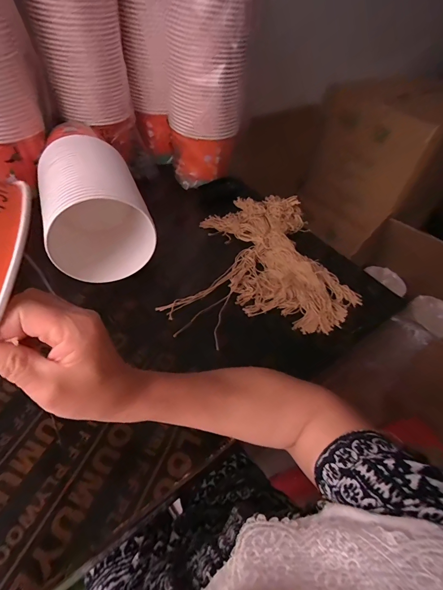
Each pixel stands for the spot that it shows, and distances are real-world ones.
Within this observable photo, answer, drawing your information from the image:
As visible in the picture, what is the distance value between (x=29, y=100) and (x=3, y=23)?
112 millimetres

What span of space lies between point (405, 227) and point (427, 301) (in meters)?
0.267

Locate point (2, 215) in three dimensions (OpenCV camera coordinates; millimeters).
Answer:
(-148, -53, 204)

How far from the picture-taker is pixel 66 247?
1.839ft

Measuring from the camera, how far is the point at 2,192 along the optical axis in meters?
0.216

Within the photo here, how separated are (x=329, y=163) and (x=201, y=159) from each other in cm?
84.8

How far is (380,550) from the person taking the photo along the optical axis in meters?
0.197

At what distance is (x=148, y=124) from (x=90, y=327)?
2.400 feet

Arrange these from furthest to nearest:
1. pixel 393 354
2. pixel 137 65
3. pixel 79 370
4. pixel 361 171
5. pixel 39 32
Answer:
pixel 361 171 → pixel 393 354 → pixel 137 65 → pixel 39 32 → pixel 79 370

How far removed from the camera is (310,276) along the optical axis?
0.564 metres

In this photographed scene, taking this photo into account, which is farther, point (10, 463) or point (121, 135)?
point (121, 135)

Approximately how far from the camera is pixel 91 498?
1.092 ft

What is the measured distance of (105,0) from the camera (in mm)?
538

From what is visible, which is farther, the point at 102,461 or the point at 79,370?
the point at 102,461

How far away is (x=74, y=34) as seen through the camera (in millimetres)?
551

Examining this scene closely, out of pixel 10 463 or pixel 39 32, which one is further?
pixel 39 32

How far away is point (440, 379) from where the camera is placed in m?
0.728

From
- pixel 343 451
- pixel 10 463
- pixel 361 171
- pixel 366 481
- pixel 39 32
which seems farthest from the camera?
pixel 361 171

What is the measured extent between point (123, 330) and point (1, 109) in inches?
18.09

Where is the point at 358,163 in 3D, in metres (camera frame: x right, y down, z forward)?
(0.514, -0.493, 1.133)

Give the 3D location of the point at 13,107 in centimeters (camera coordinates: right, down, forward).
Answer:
(-37.7, -34.1, 54.9)

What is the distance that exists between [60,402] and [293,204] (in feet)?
2.083

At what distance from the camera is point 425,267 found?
1085 mm
